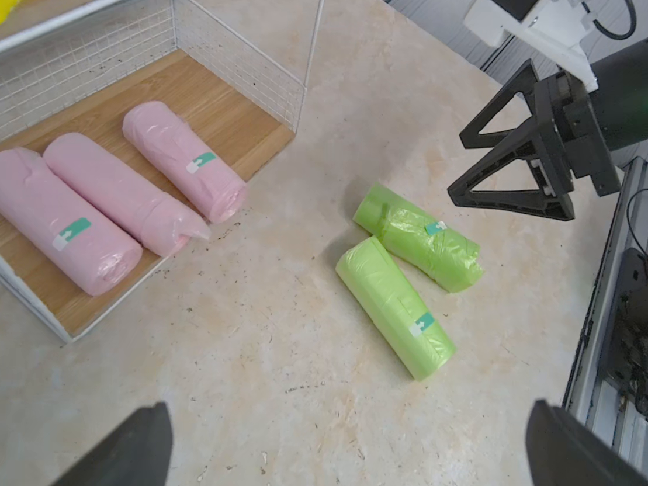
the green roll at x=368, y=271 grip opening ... 47 mm.
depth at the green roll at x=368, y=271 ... 367 mm.
